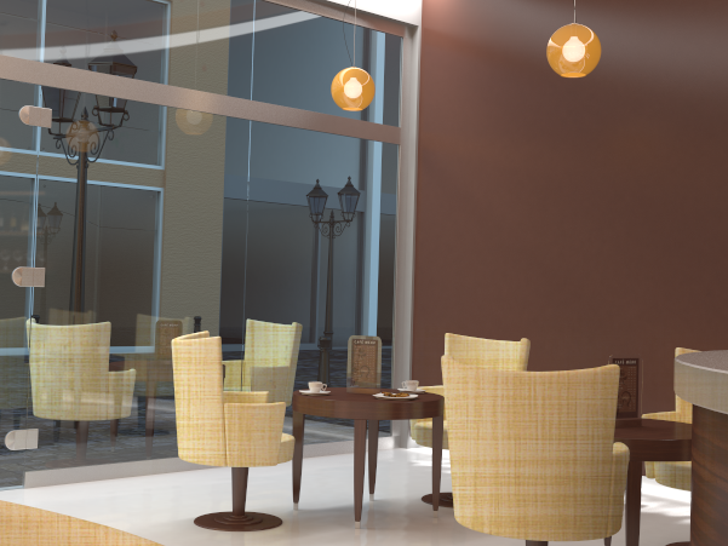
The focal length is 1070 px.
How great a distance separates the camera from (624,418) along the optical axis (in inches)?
196

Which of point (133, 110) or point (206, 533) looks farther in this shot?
point (133, 110)

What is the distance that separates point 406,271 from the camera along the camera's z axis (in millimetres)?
8899

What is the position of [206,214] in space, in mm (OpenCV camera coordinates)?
(-1107, -410, 7549)

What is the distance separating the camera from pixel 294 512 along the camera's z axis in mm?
6154

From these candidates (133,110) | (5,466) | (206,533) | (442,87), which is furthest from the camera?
(442,87)

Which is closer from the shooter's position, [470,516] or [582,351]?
[470,516]

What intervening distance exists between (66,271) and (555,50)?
3.32 meters

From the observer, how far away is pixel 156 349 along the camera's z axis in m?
7.28

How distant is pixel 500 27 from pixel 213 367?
161 inches

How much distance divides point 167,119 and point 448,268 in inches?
102

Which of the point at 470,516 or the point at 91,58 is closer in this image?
the point at 470,516

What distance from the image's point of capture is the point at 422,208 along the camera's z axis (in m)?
8.84

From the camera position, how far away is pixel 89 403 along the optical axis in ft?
22.8

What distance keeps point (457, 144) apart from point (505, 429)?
15.7 feet

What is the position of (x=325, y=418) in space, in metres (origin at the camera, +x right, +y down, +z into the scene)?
(-0.30, 1.12, 8.33)

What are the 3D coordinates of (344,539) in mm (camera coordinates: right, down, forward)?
(-99, 1361, 5525)

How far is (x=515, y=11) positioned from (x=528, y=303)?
7.35 ft

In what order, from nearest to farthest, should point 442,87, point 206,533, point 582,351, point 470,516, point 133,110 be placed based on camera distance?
point 470,516 < point 206,533 < point 133,110 < point 582,351 < point 442,87

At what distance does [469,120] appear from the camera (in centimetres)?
849

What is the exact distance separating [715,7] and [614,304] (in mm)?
2068

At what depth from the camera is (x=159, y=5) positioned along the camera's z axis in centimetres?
727

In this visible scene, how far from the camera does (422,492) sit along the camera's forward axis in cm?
691
